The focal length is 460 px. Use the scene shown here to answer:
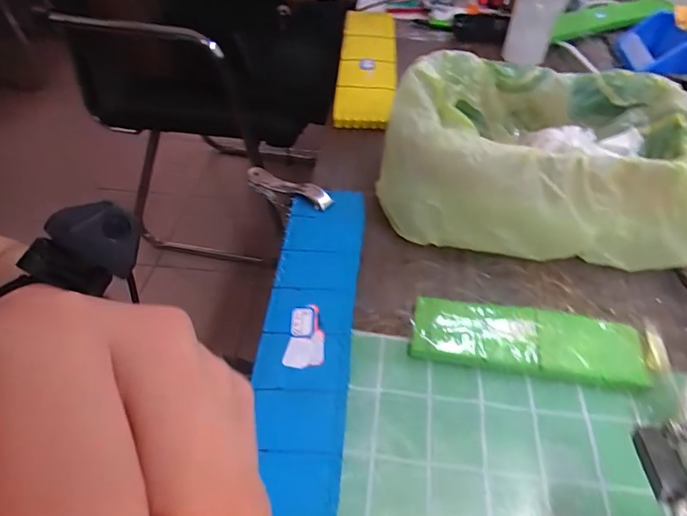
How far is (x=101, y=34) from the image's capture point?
3.148 ft

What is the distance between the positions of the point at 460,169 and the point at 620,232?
158mm

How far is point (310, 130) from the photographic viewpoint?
3.458ft

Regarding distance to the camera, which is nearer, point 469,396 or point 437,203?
point 469,396

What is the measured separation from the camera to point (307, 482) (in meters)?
0.28

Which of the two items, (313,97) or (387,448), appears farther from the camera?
(313,97)

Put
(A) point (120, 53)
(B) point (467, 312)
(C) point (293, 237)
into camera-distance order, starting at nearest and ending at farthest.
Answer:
(B) point (467, 312) → (C) point (293, 237) → (A) point (120, 53)

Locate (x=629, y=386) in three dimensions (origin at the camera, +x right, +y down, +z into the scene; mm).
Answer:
(212, 95, 336)

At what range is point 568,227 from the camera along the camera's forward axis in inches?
15.36

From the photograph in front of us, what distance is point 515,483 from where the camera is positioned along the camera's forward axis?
0.30 m

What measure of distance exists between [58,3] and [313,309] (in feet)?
3.05

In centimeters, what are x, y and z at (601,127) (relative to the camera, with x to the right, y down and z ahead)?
(26.1, -13.1, 45.8)

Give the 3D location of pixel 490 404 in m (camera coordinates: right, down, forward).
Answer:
(0.108, 0.108, 0.335)

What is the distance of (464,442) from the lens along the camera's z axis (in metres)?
0.32

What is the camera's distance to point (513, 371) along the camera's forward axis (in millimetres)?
345

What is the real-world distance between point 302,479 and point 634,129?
0.42 meters

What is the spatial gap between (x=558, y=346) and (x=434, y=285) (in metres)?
0.11

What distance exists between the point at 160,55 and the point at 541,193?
86.5 cm

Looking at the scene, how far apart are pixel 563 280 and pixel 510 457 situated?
176 millimetres

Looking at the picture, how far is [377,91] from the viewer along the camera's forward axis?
63.3 cm

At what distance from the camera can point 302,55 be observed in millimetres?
936

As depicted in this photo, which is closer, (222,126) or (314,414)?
(314,414)

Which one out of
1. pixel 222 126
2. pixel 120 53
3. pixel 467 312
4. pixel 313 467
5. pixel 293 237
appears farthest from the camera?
pixel 222 126
